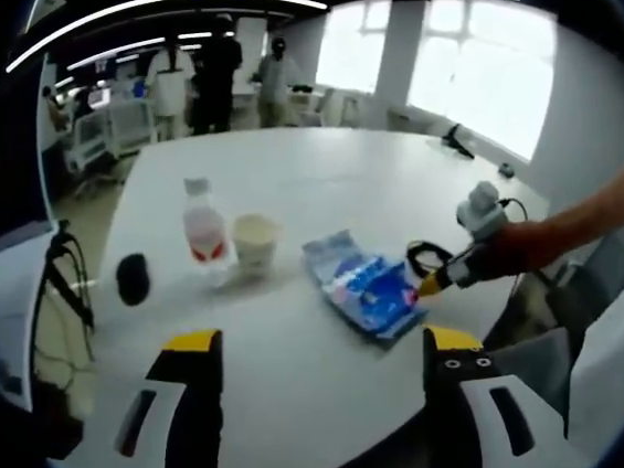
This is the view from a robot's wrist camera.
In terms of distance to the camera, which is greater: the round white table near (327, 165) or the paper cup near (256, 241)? round white table
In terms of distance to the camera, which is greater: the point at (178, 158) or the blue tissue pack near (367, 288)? point at (178, 158)
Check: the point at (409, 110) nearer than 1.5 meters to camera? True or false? false
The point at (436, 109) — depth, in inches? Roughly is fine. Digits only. 92
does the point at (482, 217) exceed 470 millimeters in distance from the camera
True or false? false
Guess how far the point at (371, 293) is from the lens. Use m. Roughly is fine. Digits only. 0.34
